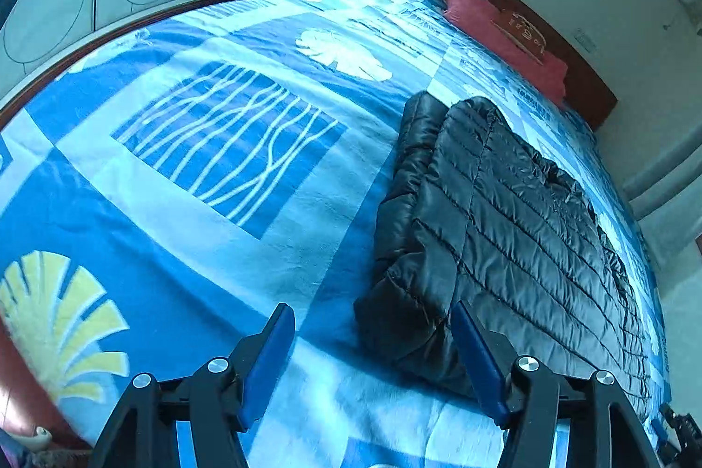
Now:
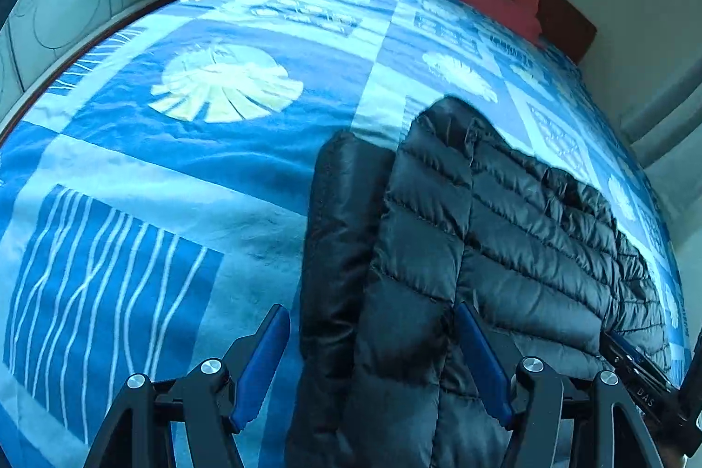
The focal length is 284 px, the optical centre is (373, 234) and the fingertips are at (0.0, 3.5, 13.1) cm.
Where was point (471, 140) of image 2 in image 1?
[490, 118]
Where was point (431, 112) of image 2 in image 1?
[470, 100]
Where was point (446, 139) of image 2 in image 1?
[477, 111]
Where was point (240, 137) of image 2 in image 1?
[357, 83]
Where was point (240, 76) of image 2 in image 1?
[353, 55]
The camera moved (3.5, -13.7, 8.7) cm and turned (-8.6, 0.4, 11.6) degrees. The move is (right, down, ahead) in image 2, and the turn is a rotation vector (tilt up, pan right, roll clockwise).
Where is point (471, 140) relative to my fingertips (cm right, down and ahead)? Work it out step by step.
In image 1: (490, 118)
Lens distortion: too large to triangulate
Estimated depth ≈ 17.7 cm
Right of the camera ≈ 6.6 cm
Down from the camera ≈ -6.4 cm
From the fingertips = (right, down, depth) - fingertips = (6.6, -6.4, 17.7) - (0.0, 3.5, 13.1) = (6.6, -9.9, 4.6) cm
Between the fingers? no
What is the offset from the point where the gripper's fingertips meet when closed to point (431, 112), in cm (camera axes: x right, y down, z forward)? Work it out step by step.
In image 1: (470, 100)
Lens distortion: too large to triangulate
Estimated depth ≈ 17.7 cm
Right of the camera ≈ 3.9 cm
Down from the camera ≈ -8.3 cm
From the fingertips = (right, down, depth) - fingertips = (3.9, -8.3, 17.7) - (0.0, 3.5, 13.1) = (3.9, -11.8, 4.6) cm
Between the fingers? no
